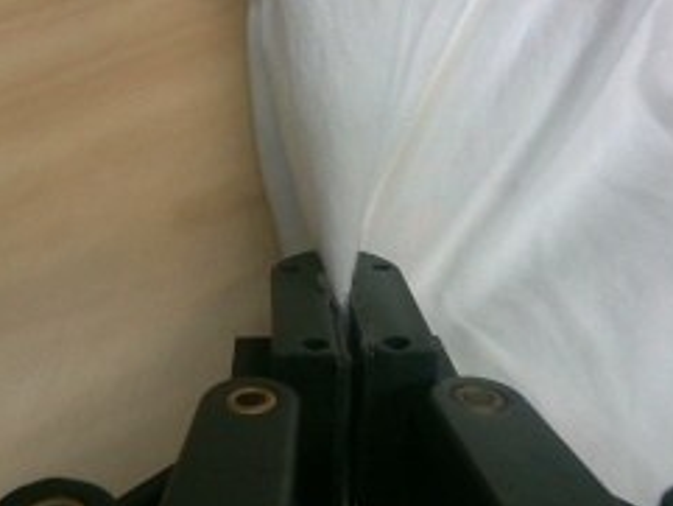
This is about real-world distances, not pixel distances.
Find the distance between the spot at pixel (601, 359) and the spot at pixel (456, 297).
2.5 cm
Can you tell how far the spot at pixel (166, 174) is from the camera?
12.5 cm
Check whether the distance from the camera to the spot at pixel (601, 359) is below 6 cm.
Nope
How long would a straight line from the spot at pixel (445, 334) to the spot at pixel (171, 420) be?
5.0 cm
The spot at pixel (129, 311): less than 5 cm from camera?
Nope
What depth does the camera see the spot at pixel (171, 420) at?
10.4 cm
